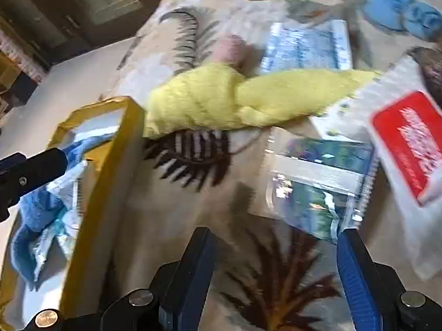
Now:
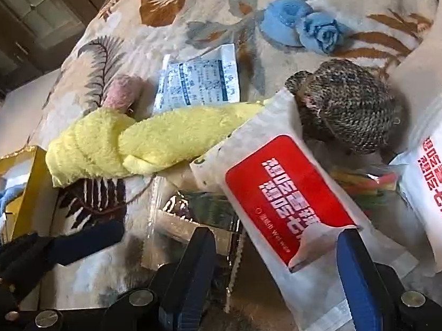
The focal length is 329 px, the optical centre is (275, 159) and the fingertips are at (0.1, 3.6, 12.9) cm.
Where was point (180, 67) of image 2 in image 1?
[294, 33]
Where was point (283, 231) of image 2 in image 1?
[417, 169]
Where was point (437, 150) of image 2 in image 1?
out of view
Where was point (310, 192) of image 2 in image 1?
[439, 139]
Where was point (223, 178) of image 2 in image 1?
[367, 120]
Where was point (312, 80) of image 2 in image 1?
[432, 52]
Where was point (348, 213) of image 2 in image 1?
out of view
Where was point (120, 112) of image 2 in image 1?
[232, 68]
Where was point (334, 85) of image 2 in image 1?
out of view
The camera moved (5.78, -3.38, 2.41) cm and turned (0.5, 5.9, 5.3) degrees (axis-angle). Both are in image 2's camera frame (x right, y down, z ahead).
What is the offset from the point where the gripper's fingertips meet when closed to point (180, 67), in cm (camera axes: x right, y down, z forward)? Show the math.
Same point in image 1: (294, 33)
Lens distortion: too large to triangulate
Depth by eye ~ 25.5 cm
Right of the camera ~ -7.8 cm
Down from the camera ~ -7.6 cm
From the fingertips = (right, down, depth) - fingertips = (-7.8, -7.6, 25.5) - (0.1, 3.6, 12.9) = (-7.9, -11.2, 12.6) cm
If I closed now, would that point be between the fingertips? no
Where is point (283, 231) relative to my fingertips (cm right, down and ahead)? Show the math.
Same point in image 1: (417, 169)
Lens distortion: too large to triangulate
Depth by eye ~ 15.5 cm
Right of the camera = (x - centre x) * depth / focal length = (283 - 275) * 15.5 / 329 = 0.4 cm
Down from the camera = (y - centre y) * depth / focal length = (231 - 159) * 15.5 / 329 = 3.4 cm
From the fingertips = (right, down, depth) - fingertips = (0.4, 3.4, 15.5) - (0.1, 3.6, 12.9) = (0.3, -0.2, 2.6) cm
If I closed now, would that point be between the fingertips? no
